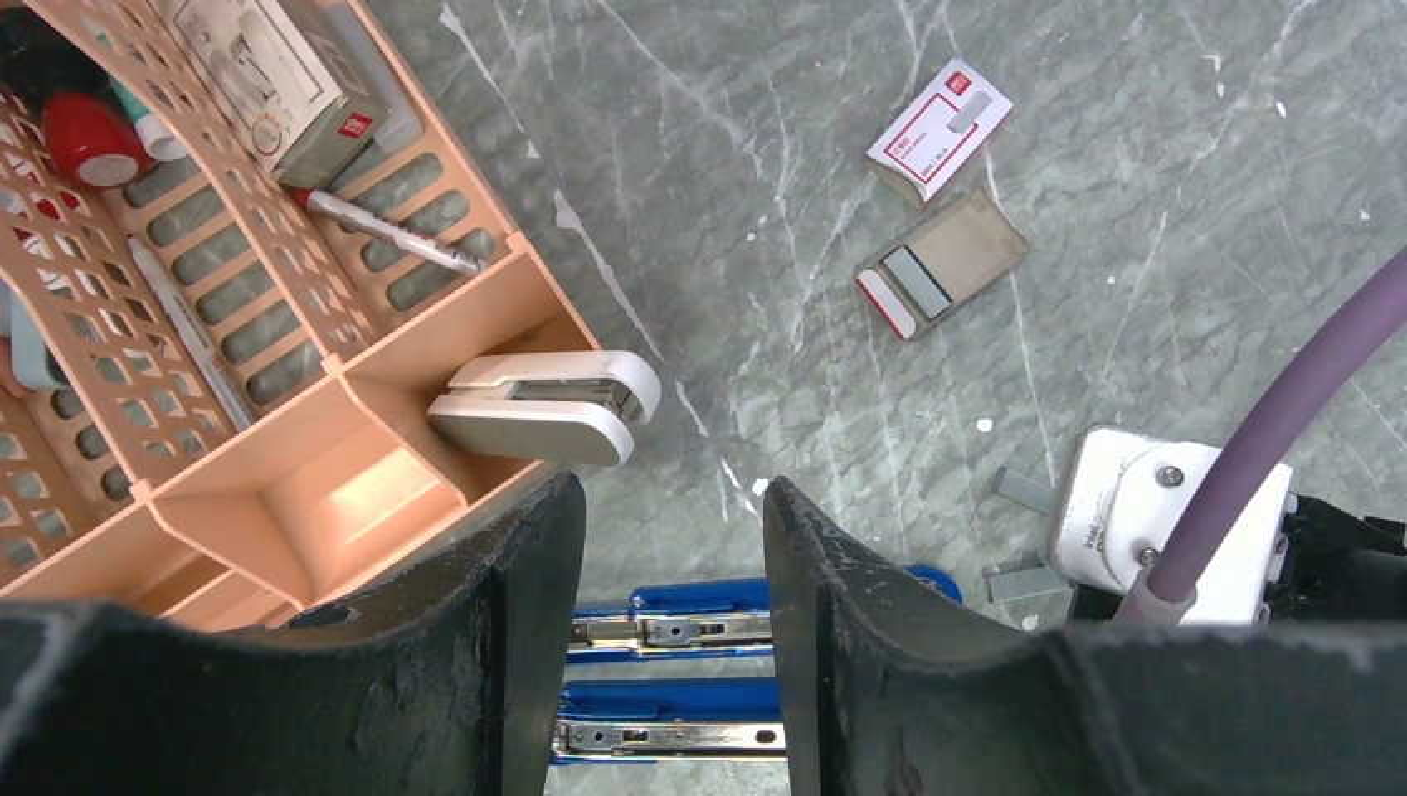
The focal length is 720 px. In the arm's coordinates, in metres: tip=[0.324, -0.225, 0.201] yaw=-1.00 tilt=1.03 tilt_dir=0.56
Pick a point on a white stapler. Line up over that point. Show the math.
White stapler: at (530, 405)
Where the gripper would land: (681, 498)
Offset right in the image ≈ -0.059 m
Offset up in the image ≈ 0.033 m
Image right, in the arm's axes = (cos(yaw), sin(yaw)) = (cos(-1.00), sin(-1.00)) = (0.540, -0.841)
Image up, in the arm's axes = (-sin(yaw), cos(yaw)) = (0.841, 0.540)
Move = offset right × image right + offset up × image up = -0.059 × (0.540, -0.841) + 0.033 × (0.841, 0.540) = (-0.004, 0.067) m
New position = tip + move = (0.324, -0.225) + (-0.004, 0.067) = (0.320, -0.158) m
Length of the move = √((-0.004)² + 0.067²) = 0.067 m
Already lined up (within 0.02 m)? 0.067 ≥ 0.02, so no
